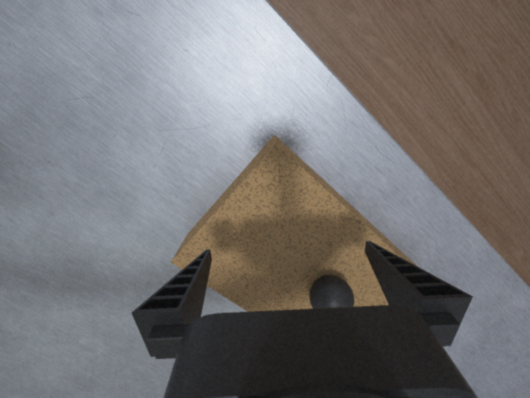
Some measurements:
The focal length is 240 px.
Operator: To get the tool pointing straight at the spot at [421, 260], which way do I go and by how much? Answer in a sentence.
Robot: The lateral and vertical move bringing the gripper in line with the spot at [421, 260] is 0.178 m to the right and 0.104 m down.
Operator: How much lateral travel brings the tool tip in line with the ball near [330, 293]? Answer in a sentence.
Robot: The sideways correction needed to align the end effector with the ball near [330, 293] is 0.042 m to the right.
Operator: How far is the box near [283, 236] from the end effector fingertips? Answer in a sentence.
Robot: The gap between the jaw tips and the box near [283, 236] is about 0.073 m.
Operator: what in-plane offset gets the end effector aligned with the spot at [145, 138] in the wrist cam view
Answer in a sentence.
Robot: Along its own axes, the gripper should go toward the spot at [145, 138] by 0.131 m to the left and 0.042 m up.
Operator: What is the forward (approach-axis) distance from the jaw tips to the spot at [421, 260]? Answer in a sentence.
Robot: The approach-axis offset between the TCP and the spot at [421, 260] is 0.110 m.
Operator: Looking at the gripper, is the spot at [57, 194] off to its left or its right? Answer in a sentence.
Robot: The lateral correction needed for the spot at [57, 194] is to the left.
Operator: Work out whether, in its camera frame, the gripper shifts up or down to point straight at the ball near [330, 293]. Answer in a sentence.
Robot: To aim directly at the ball near [330, 293], the end effector must shift, in its own camera frame, down.
